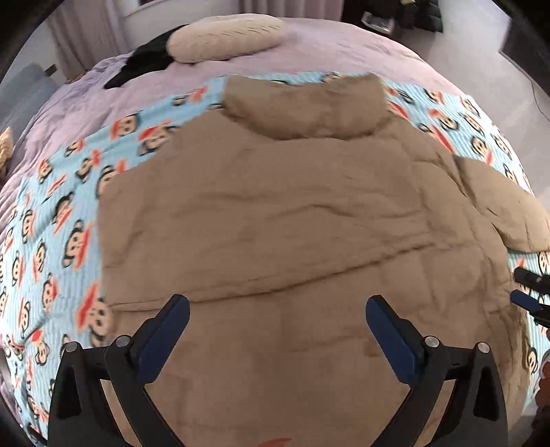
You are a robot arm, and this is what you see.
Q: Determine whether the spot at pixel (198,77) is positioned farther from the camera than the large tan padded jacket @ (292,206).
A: yes
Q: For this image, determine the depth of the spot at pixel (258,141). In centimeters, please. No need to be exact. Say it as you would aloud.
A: twenty-three centimetres
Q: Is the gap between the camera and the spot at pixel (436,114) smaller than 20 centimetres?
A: no
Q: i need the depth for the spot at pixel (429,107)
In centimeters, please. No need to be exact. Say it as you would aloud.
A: thirty-two centimetres
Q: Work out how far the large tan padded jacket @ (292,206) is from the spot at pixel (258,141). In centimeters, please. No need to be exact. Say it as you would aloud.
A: ten centimetres
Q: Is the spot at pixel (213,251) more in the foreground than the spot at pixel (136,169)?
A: yes
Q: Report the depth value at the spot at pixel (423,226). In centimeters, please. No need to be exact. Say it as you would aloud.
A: twenty centimetres
